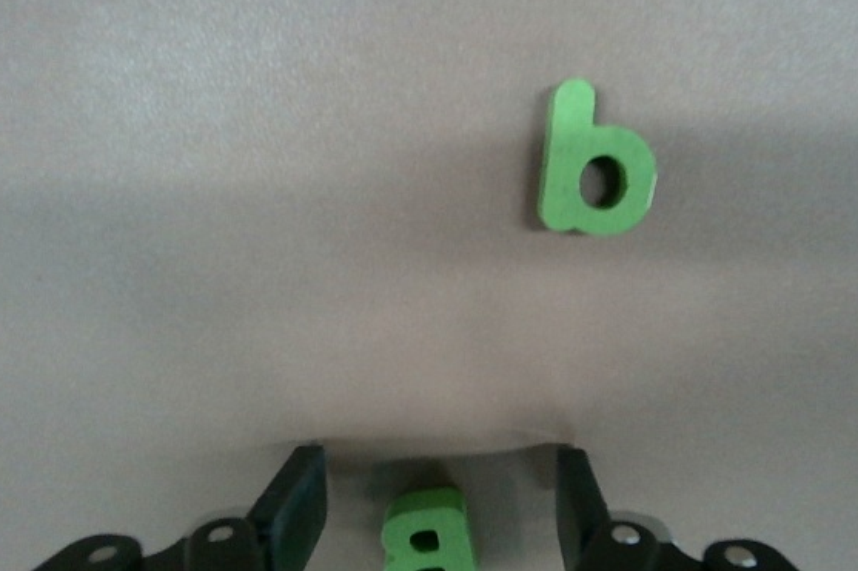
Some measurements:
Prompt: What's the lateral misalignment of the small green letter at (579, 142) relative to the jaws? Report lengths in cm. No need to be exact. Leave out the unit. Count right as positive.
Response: 3

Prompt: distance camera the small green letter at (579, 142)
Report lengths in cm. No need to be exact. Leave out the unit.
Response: 13

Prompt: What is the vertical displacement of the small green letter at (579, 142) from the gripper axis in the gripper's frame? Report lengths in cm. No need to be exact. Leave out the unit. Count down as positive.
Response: -9

